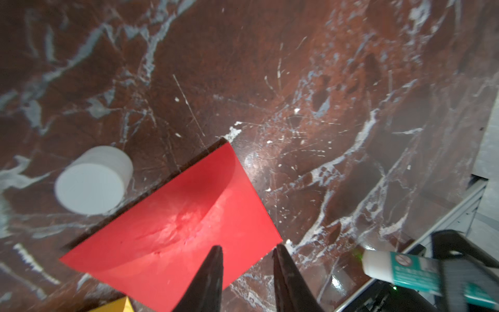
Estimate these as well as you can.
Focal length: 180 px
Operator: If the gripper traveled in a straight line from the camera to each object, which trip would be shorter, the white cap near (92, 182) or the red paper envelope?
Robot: the white cap
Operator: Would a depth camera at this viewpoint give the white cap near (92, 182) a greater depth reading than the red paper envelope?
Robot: no
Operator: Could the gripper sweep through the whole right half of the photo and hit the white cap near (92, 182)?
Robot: no
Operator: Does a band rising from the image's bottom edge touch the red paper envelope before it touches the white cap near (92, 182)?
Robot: yes
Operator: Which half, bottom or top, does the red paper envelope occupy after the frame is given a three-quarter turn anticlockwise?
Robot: top
